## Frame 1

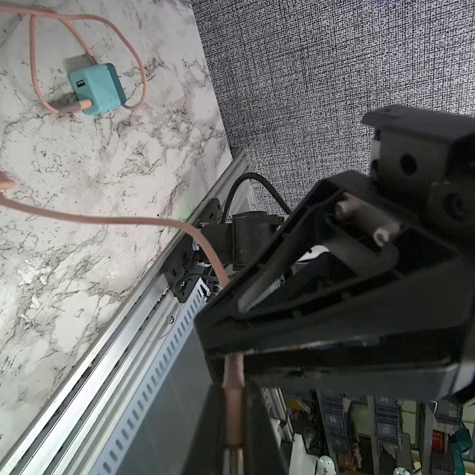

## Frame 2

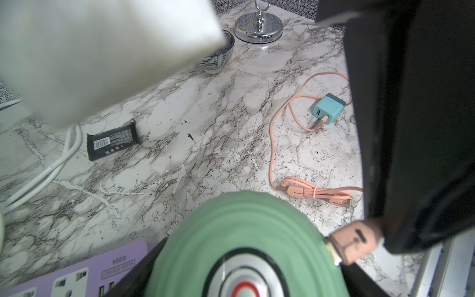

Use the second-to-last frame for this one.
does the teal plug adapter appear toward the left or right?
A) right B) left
B
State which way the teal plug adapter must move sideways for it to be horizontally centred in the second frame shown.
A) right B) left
B
